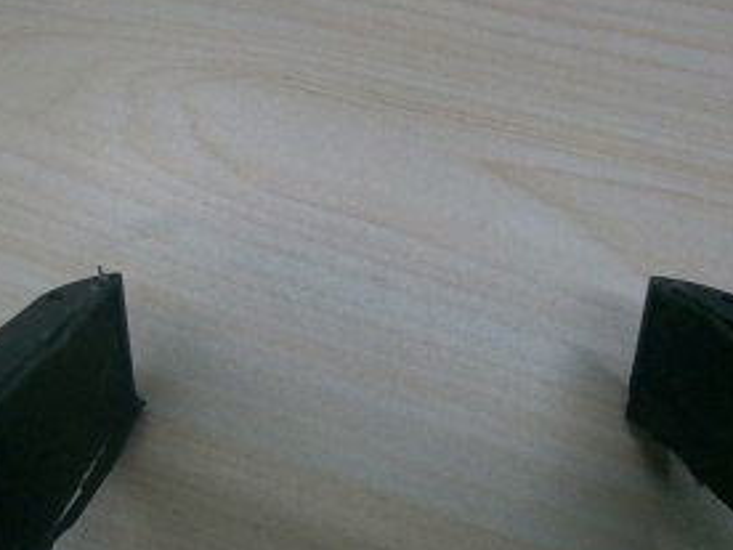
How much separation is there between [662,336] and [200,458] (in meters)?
0.072

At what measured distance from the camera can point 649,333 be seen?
3.41 inches

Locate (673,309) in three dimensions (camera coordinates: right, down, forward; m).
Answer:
(0.042, 0.005, 0.082)

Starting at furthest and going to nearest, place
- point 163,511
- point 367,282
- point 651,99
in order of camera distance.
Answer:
point 651,99, point 367,282, point 163,511

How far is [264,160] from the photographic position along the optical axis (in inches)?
4.76

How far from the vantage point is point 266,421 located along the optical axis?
3.79 inches

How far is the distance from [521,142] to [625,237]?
0.096 feet

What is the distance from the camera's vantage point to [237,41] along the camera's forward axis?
13.7 centimetres

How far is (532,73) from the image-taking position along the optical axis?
0.447ft

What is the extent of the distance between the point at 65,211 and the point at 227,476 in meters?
0.063

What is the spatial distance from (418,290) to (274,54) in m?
0.069

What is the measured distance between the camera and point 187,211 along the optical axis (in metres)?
0.114

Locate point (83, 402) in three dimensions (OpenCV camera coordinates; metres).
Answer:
(-0.036, 0.016, 0.071)

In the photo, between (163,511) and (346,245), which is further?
(346,245)

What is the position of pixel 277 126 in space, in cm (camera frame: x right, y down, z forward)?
(-2.0, -3.3, 12.5)

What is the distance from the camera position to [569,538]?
0.091 meters

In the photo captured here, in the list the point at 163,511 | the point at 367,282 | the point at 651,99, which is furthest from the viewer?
the point at 651,99

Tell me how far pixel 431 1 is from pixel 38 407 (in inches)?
5.15

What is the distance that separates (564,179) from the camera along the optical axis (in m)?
0.123

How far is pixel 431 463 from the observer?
0.095 meters

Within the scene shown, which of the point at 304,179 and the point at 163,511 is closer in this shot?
the point at 163,511

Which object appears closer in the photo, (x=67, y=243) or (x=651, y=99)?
(x=67, y=243)
